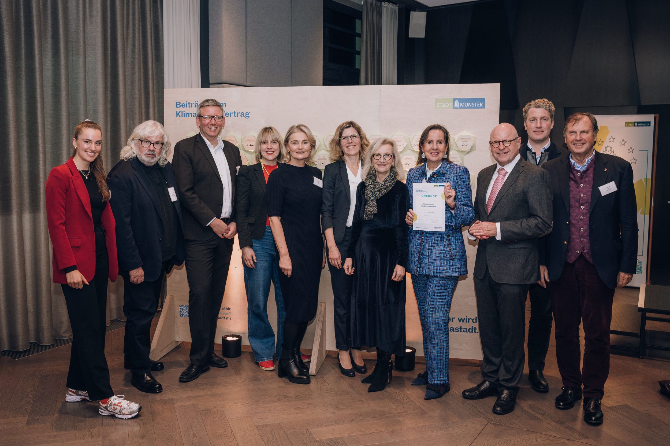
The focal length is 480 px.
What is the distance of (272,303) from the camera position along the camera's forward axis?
12.3 feet

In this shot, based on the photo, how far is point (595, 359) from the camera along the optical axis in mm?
2785

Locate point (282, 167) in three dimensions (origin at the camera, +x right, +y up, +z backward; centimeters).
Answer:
(-35, 37, -319)

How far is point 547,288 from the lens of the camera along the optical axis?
3.15 meters

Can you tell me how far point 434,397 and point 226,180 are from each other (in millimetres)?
2001

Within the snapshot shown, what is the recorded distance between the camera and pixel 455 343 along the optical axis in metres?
3.62

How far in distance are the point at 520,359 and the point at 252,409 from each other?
5.34ft

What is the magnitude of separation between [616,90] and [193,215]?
574cm

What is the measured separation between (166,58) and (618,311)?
5030 millimetres

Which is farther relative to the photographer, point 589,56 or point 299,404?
point 589,56

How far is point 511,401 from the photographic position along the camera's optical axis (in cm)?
286

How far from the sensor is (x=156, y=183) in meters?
3.09

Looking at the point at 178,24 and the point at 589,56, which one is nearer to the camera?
the point at 178,24

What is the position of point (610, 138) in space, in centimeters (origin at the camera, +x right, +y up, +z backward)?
(359, 110, -627)

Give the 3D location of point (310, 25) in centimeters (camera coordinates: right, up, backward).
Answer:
(-29, 236, -573)

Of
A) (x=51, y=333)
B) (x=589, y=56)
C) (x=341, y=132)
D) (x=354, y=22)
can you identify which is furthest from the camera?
(x=354, y=22)

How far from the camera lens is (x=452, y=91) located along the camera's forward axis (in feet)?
11.2

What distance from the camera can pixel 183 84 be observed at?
16.4 ft

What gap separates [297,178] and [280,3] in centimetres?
301

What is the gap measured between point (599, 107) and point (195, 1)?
5.15 m

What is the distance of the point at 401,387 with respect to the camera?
320 centimetres

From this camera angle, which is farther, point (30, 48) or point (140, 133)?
point (30, 48)

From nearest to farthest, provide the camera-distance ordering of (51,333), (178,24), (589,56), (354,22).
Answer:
(51,333), (178,24), (589,56), (354,22)
